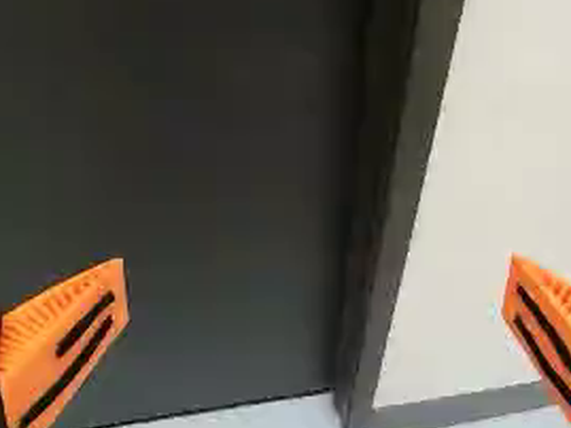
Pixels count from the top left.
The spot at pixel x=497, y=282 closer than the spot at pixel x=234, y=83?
No
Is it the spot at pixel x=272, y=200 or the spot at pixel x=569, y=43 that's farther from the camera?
The spot at pixel x=272, y=200
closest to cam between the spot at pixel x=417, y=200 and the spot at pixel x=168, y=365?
The spot at pixel x=417, y=200
